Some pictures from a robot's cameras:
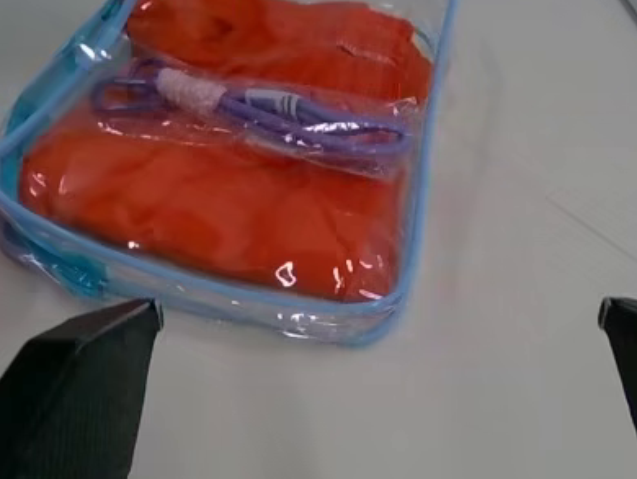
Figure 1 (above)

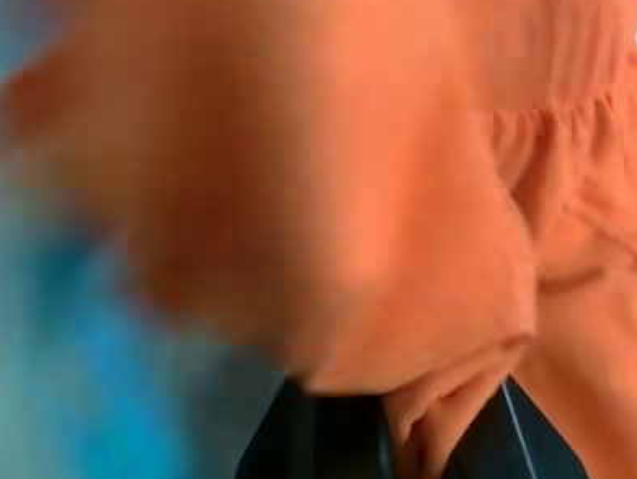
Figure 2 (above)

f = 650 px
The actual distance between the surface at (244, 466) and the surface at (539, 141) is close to 8.2 centimeters.
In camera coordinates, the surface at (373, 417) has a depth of 6.6 centimeters.
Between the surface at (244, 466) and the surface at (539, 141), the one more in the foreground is the surface at (244, 466).
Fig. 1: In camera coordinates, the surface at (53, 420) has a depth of 6.4 centimeters.
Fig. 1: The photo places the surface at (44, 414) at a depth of 6.3 centimeters.
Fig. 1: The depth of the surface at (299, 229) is 27.5 centimeters.
